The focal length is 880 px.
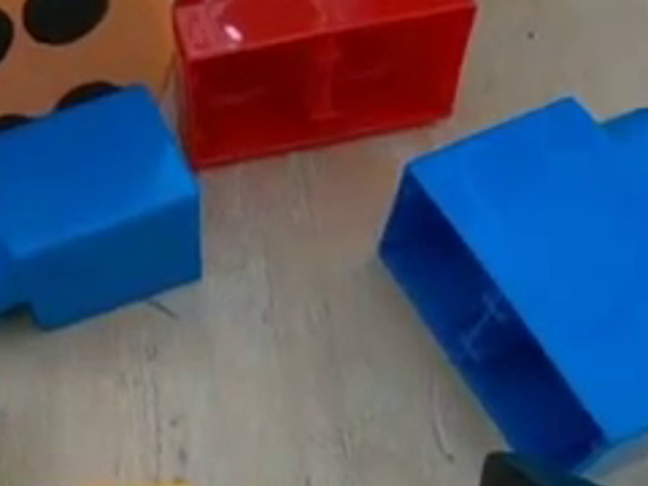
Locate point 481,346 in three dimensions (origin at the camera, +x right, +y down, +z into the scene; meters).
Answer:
(0.029, 0.021, 0.180)

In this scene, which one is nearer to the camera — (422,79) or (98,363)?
(98,363)

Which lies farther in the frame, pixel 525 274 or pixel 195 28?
pixel 195 28

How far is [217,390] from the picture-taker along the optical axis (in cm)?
18.0

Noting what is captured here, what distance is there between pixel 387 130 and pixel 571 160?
52 mm

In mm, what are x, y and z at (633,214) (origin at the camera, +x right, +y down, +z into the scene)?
(54, -4, 175)

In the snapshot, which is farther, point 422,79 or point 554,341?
point 422,79

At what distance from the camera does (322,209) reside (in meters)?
0.208

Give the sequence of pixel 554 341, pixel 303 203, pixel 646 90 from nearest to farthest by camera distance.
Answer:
1. pixel 554 341
2. pixel 303 203
3. pixel 646 90

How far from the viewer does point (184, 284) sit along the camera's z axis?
192 mm

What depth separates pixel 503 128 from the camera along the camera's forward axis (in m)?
0.184

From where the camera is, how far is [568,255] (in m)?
0.169

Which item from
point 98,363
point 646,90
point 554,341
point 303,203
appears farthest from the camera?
point 646,90

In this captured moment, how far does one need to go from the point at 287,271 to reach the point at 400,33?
0.056 m

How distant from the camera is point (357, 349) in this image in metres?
0.189

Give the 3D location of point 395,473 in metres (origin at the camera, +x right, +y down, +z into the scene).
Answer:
(0.014, 0.046, 0.175)

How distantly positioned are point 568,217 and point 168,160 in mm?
74

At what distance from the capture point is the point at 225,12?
0.194 meters

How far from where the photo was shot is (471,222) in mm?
171

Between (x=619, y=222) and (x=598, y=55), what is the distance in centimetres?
8.0

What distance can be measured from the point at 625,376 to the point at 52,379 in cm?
10.7

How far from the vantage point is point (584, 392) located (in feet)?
0.507

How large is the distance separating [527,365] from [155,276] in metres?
0.076
